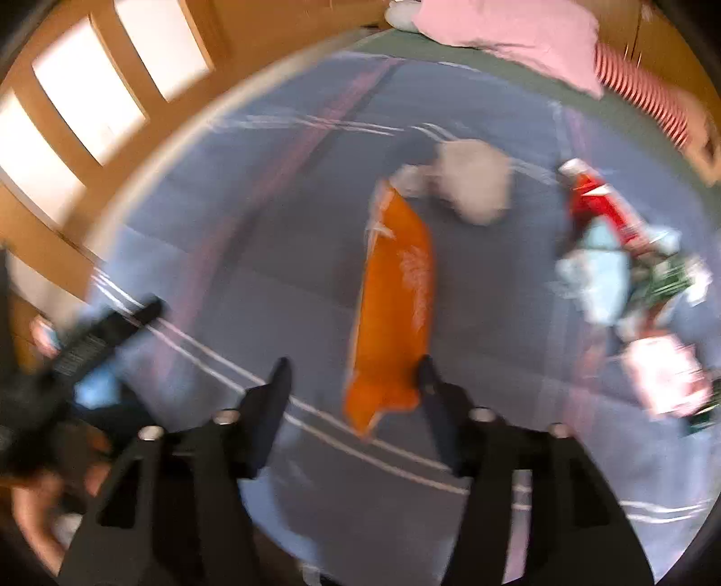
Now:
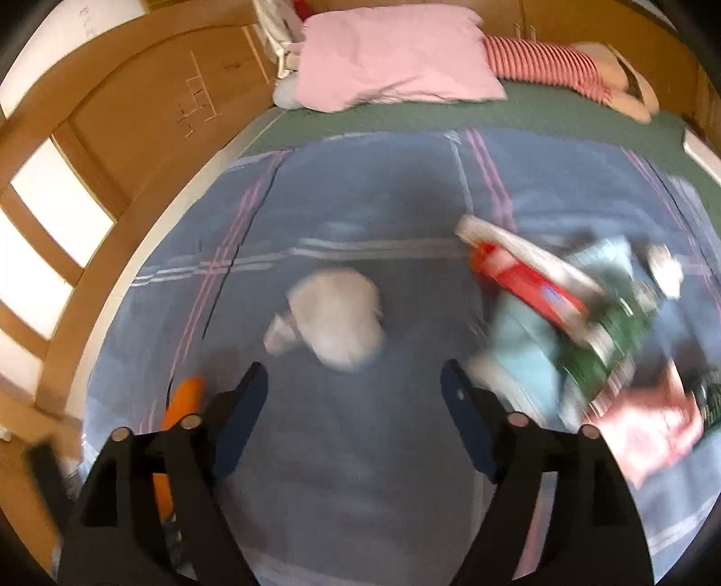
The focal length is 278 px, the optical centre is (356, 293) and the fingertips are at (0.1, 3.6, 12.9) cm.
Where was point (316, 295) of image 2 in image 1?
[470, 150]
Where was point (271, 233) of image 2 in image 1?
[388, 111]
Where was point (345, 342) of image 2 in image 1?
[485, 196]
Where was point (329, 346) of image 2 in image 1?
[469, 195]
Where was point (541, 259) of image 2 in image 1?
[628, 207]
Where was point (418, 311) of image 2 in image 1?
[523, 208]
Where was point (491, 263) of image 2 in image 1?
[590, 195]
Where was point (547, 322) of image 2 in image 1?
[625, 247]
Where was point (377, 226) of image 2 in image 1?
[492, 139]
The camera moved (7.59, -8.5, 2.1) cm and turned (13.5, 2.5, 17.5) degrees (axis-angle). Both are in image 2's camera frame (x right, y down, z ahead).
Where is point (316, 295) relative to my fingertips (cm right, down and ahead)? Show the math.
Same point in image 1: (470, 150)
Lens distortion: too large to triangulate
Depth by eye ≈ 18.6 cm
Right of the camera = (x - centre x) · depth / focal length = (316 - 356) · 18.6 / 278 = -2.7 cm
Down from the camera = (y - centre y) · depth / focal length = (295 - 293) · 18.6 / 278 = 0.1 cm
Offset = (right, down, depth) - fingertips = (-2.7, 0.1, 18.6) - (0.1, 3.6, 12.9) = (-2.8, -3.5, 5.7) cm
If I closed now, would that point be between the fingertips? no
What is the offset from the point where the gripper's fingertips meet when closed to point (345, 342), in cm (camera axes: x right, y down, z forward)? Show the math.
Same point in image 1: (485, 196)
Lens distortion: too large to triangulate
Depth by eye ≈ 17.9 cm
Right of the camera = (x - centre x) · depth / focal length = (345 - 356) · 17.9 / 278 = -0.7 cm
Down from the camera = (y - centre y) · depth / focal length = (342 - 293) · 17.9 / 278 = 3.2 cm
Offset = (right, down, depth) - fingertips = (-0.7, 3.2, 17.9) - (0.1, 3.6, 12.9) = (-0.8, -0.4, 5.0) cm
If I closed now, would that point be between the fingertips? no
